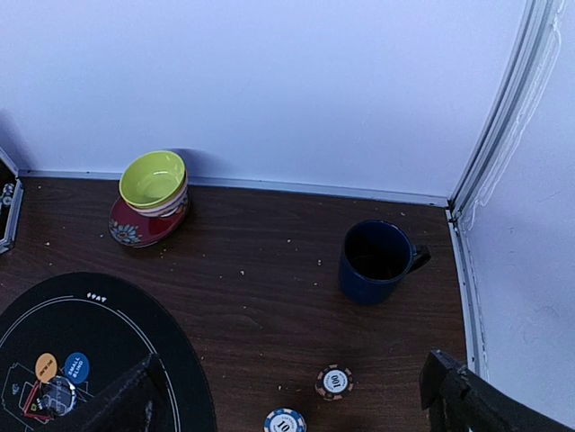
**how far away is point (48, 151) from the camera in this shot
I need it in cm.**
approx. 56.5 cm

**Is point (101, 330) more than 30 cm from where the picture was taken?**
yep

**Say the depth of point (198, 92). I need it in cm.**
approx. 42.4 cm

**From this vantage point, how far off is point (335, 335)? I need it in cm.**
approx. 37.0 cm

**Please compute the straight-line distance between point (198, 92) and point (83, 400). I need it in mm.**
approx. 483 mm

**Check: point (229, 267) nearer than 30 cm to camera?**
nope

